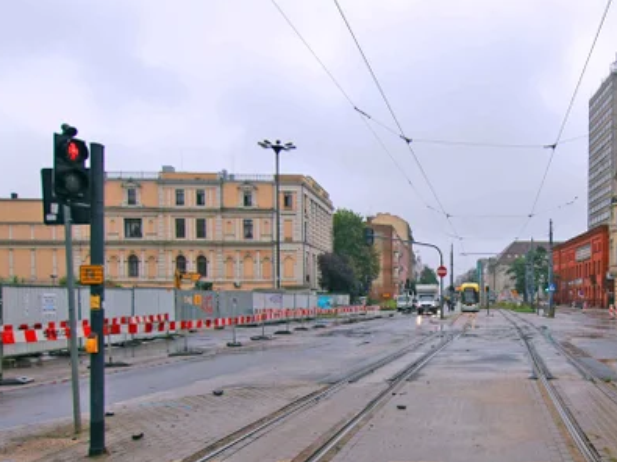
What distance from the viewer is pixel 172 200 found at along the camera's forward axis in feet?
275

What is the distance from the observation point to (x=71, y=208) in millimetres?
7900

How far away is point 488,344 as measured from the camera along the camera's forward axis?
22655mm

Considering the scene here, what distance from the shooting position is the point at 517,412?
8.70m

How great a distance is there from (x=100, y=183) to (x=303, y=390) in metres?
5.40

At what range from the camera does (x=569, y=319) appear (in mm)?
52282

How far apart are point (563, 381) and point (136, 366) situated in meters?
11.3

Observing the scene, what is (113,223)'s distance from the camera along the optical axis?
82274 millimetres

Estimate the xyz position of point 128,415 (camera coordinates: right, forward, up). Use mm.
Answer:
(-2424, 9894, -2770)

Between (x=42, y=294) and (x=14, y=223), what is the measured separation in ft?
217

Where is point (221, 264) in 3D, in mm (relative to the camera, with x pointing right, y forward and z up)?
(-8989, 81059, -4748)

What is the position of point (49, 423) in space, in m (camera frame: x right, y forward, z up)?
(-3.34, 9.60, -2.74)

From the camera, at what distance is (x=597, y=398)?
9577 mm

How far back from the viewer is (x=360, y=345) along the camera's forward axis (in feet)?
76.3

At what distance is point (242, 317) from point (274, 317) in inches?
281

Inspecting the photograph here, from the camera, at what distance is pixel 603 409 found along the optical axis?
859cm
